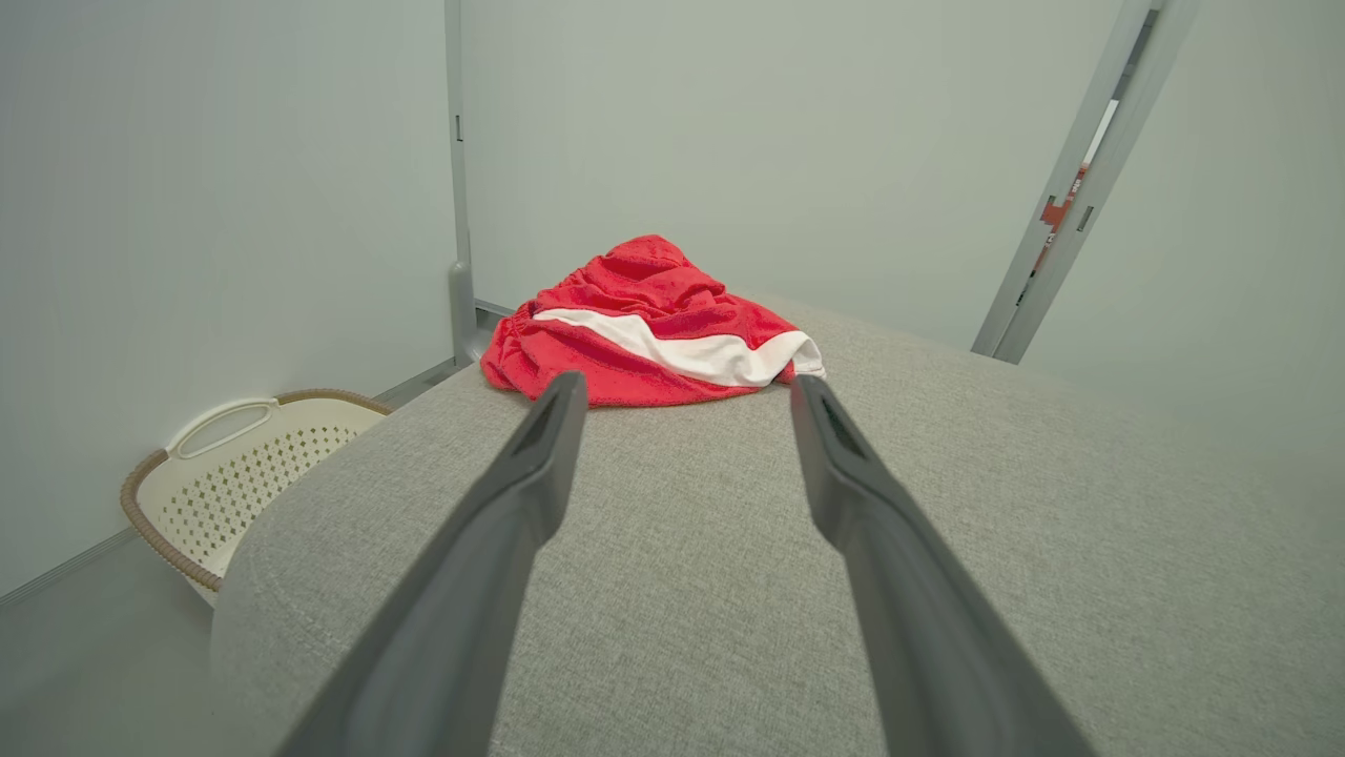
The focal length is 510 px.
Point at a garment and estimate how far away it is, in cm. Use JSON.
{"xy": [669, 343], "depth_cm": 36.1}
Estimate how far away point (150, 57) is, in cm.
39.3
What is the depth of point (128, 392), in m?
0.454
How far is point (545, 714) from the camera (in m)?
0.188
